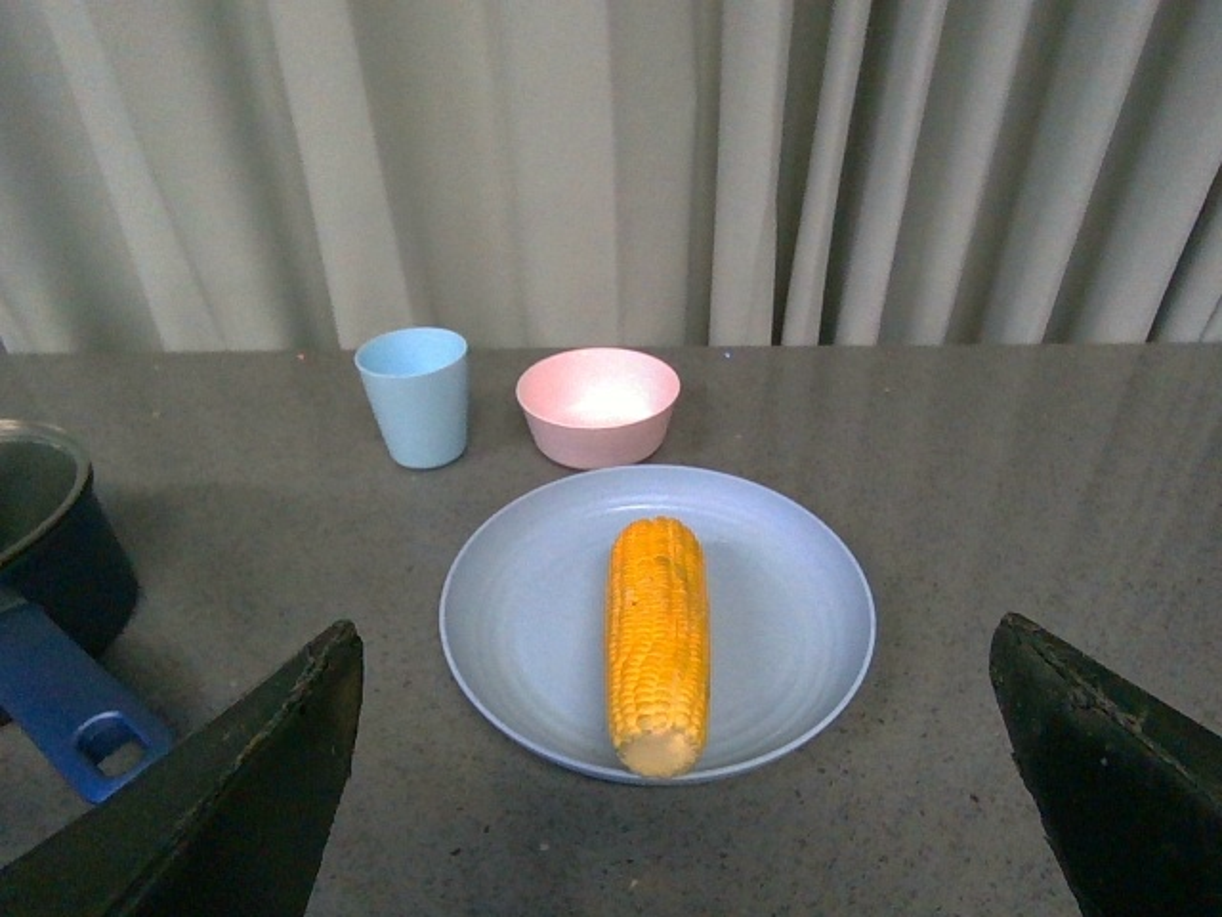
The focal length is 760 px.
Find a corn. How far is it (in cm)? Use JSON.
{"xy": [655, 577], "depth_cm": 37.1}
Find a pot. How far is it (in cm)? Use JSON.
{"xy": [69, 591], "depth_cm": 38.0}
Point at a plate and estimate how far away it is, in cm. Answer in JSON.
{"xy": [791, 606], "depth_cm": 41.7}
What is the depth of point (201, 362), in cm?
71.0
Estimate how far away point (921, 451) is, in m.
0.566
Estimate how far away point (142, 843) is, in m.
0.062
